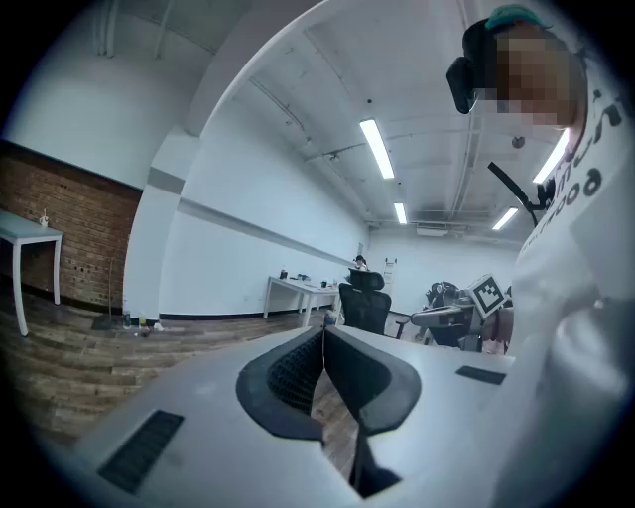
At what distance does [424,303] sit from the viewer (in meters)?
4.101

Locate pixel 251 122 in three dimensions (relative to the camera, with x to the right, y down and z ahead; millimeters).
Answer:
(-1041, -1959, 1695)

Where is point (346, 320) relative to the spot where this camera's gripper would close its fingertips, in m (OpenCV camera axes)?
(0.241, 0.609, 1.273)

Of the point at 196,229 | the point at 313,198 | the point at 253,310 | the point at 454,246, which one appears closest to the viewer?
the point at 196,229

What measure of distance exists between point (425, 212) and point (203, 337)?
576.0 centimetres

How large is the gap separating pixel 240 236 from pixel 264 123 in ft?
6.091

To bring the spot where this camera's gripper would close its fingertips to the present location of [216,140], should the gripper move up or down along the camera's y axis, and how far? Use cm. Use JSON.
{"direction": "up", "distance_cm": 149.4}

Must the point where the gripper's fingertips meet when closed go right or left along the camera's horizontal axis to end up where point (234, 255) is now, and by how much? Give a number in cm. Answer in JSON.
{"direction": "left", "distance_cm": 126.3}

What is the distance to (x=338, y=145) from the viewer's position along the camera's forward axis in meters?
2.357

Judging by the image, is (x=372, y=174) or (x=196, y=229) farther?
(x=372, y=174)

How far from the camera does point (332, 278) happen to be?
13.741 ft

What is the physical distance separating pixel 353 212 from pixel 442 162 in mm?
2756

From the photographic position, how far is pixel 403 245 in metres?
4.912

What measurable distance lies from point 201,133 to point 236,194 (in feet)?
2.870

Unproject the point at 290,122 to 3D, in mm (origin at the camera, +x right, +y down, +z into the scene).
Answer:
(-482, -2036, 1867)

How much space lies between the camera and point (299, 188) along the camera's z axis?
8.760ft

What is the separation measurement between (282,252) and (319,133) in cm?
220.9

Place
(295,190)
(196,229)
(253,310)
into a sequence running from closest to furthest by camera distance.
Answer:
(196,229) < (253,310) < (295,190)

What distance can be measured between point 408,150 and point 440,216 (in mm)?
2894

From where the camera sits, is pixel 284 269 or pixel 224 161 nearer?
pixel 224 161

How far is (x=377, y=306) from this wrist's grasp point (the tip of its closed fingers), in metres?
1.152

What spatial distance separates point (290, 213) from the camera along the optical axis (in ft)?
8.448

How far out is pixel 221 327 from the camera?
5.417ft

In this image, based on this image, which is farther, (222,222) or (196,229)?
(222,222)

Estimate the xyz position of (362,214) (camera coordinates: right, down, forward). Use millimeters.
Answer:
(1381, -1290, 4824)

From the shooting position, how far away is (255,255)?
2.273 meters

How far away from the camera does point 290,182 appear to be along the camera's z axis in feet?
8.173
